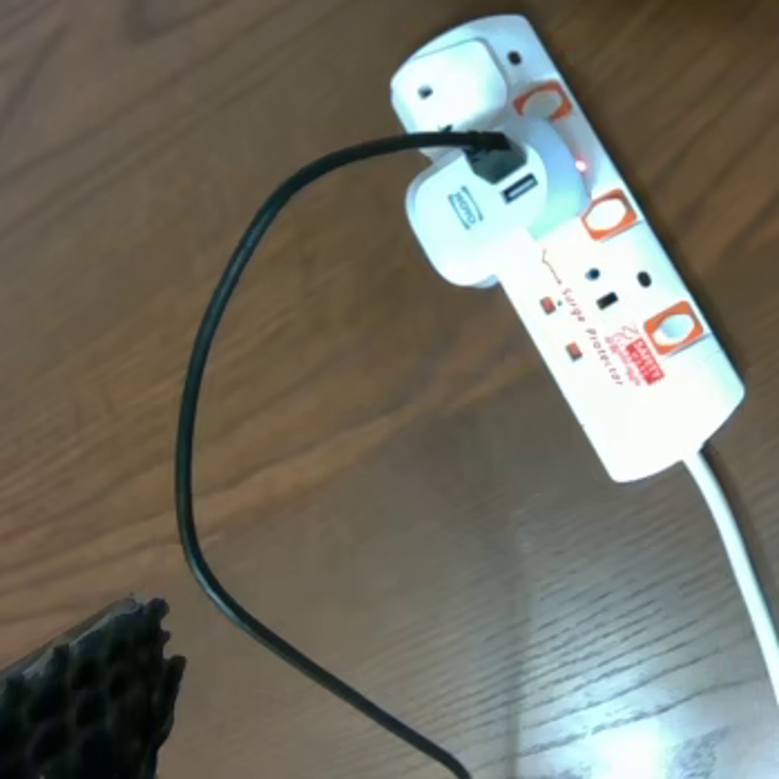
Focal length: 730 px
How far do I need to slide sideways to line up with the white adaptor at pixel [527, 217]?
right 1.0 cm
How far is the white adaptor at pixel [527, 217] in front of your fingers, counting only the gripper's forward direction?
roughly 19.9 cm
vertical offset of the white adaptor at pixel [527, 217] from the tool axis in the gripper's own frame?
up 1.2 cm
